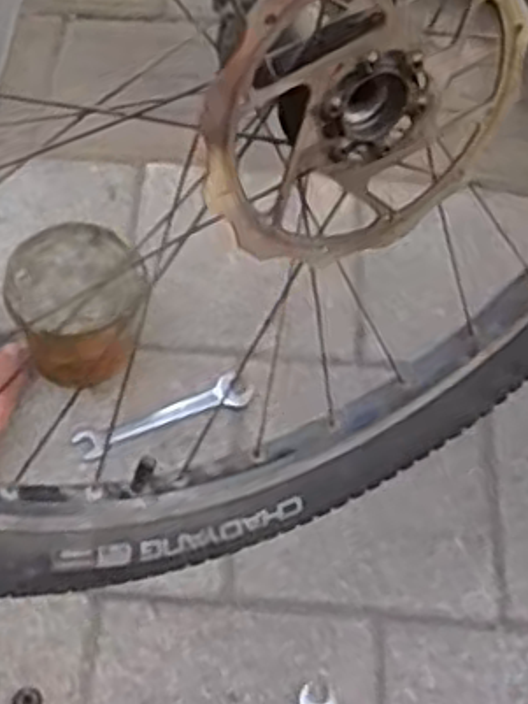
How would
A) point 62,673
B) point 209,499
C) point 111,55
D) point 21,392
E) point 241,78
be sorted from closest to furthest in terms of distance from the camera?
point 241,78
point 209,499
point 62,673
point 21,392
point 111,55

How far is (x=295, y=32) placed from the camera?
15.29 inches

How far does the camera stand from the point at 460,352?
25.48 inches

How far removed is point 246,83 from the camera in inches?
14.30

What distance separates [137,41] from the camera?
1.249 metres

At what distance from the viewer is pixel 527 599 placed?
96.6cm

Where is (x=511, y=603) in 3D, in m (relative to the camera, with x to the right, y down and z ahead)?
(0.221, 0.222, 0.962)

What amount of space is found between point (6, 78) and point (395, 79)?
3.056 ft

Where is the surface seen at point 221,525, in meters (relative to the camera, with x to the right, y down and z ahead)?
(-0.025, 0.099, 0.605)

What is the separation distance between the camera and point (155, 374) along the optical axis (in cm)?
104.5

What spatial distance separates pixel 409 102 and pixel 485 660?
65.2 centimetres

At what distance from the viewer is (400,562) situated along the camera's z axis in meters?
0.956

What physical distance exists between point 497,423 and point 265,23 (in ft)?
2.454

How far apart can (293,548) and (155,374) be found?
22.5 cm

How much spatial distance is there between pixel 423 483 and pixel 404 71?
0.648 metres

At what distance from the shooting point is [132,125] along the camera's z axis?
1.180 m

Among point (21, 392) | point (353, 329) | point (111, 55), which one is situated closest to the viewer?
point (21, 392)

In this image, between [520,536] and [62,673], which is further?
[520,536]

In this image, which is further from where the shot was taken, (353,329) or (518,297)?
(353,329)

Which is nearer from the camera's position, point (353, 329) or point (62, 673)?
point (62, 673)

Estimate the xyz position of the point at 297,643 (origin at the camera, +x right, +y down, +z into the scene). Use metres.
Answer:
(0.028, 0.247, 0.916)

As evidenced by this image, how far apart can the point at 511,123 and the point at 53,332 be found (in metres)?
0.718

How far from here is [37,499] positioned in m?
0.533
